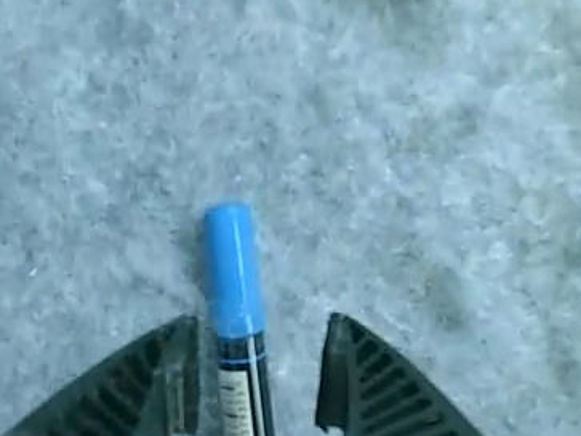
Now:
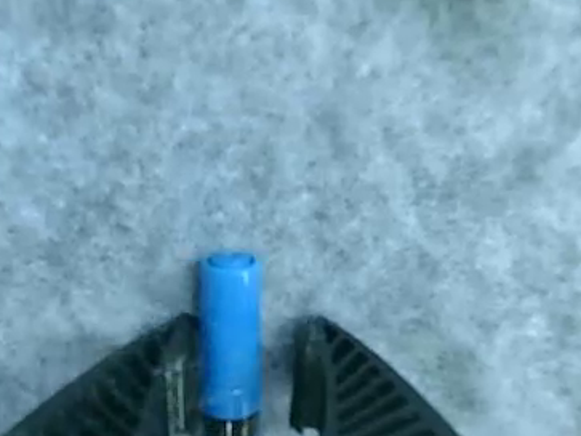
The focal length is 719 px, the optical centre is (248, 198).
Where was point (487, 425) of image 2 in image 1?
[472, 341]
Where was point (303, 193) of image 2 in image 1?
[300, 154]
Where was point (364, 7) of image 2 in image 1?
[330, 13]
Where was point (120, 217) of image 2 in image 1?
[163, 183]
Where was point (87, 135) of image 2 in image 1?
[136, 120]
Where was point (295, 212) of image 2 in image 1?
[296, 170]
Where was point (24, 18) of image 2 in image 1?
[88, 37]
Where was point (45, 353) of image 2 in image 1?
[107, 301]
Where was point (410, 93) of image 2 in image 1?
[372, 72]
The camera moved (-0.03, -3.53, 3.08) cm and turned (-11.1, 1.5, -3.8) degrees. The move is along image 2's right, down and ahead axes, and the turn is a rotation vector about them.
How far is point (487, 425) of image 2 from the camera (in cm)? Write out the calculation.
Match in image 1: (472, 341)
Lens distortion: small
Without the rotation = (472, 341) rotated by (11.1, -1.5, 3.8) degrees = (442, 213)
Parallax in y = 213 - 425 = -212 px
Pixels from centre = 213 - 198 = 15 px
Depth = (focal length * move down - pixels from centre * move ahead) / parallax = (719 * (-3.53) - 15 * 3.08) / (-212) = (-2538.07 - 46.2) / (-212) = -2584.27 / (-212) = 12.2 cm
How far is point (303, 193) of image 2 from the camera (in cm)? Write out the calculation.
Match in image 1: (300, 154)
Lens distortion: small
Without the rotation = (300, 154) rotated by (11.1, -1.5, 3.8) degrees = (290, 14)
Parallax in y = 14 - 193 = -179 px
Pixels from centre = 14 - 198 = -184 px
Depth = (focal length * move down - pixels from centre * move ahead) / parallax = (719 * (-3.53) - (-184) * 3.08) / (-179) = (-2538.07 - (-566.72)) / (-179) = -1971.35 / (-179) = 11.0 cm
